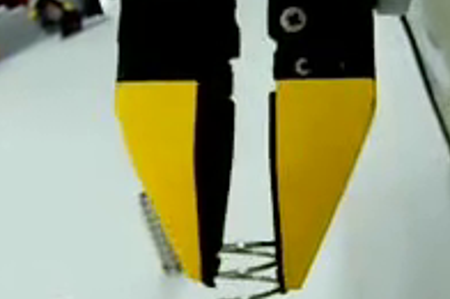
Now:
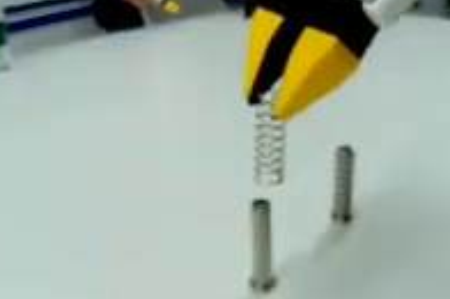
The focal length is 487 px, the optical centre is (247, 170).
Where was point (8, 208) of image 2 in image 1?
out of view
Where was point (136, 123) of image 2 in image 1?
out of view
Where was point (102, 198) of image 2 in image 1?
out of view
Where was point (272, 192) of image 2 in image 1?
[96, 254]
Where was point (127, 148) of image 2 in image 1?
out of view
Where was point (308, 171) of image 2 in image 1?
[133, 213]
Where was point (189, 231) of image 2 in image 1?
out of view
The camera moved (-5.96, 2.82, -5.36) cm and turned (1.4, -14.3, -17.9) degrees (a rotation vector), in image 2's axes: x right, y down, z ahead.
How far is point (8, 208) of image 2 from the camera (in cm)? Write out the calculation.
Same point in image 1: out of view, so can't triangulate
Estimated depth ≈ 39.4 cm
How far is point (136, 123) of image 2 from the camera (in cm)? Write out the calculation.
Same point in image 1: out of view, so can't triangulate
Estimated depth ≈ 58.7 cm
